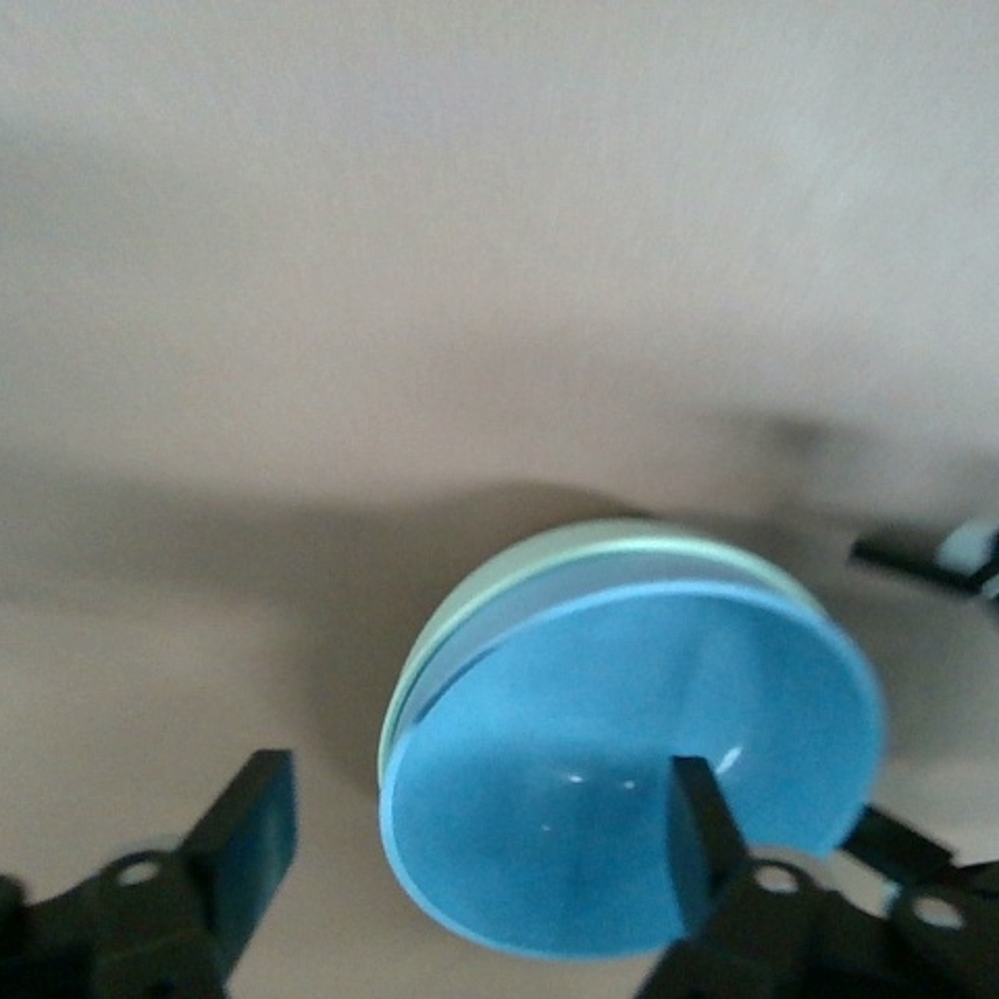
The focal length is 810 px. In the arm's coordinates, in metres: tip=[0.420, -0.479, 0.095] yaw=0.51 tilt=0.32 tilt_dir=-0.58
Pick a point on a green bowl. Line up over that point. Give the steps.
Green bowl: pixel (508, 569)
Where the gripper would land: (448, 589)
Offset right in the picture ≈ 0.014 m
Offset up in the picture ≈ 0.027 m
Picture right, in the arm's axes = (cos(yaw), sin(yaw)) = (cos(0.51), sin(0.51)) = (0.873, 0.488)
Picture up, in the arm's axes = (-sin(yaw), cos(yaw)) = (-0.488, 0.873)
Move = offset right × picture right + offset up × picture up = 0.014 × (0.873, 0.488) + 0.027 × (-0.488, 0.873) = (-0.001, 0.030) m
Target = tip + move = (0.420, -0.479) + (-0.001, 0.030) = (0.419, -0.449) m
Length of the move = √((-0.001)² + 0.030²) = 0.030 m
Lined up to begin with (within 0.02 m)? 0.030 ≥ 0.02, so no
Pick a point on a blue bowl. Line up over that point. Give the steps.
Blue bowl: pixel (631, 760)
Where the gripper would land: (448, 589)
Offset right in the picture ≈ 0.055 m
Offset up in the picture ≈ -0.059 m
Picture right, in the arm's axes = (cos(yaw), sin(yaw)) = (cos(0.51), sin(0.51)) = (0.873, 0.488)
Picture up, in the arm's axes = (-sin(yaw), cos(yaw)) = (-0.488, 0.873)
Move = offset right × picture right + offset up × picture up = 0.055 × (0.873, 0.488) + (-0.059) × (-0.488, 0.873) = (0.077, -0.025) m
Target = tip + move = (0.420, -0.479) + (0.077, -0.025) = (0.497, -0.504) m
Length of the move = √(0.077² + (-0.025)²) = 0.081 m
Lined up to begin with (within 0.02 m)? 0.081 ≥ 0.02, so no
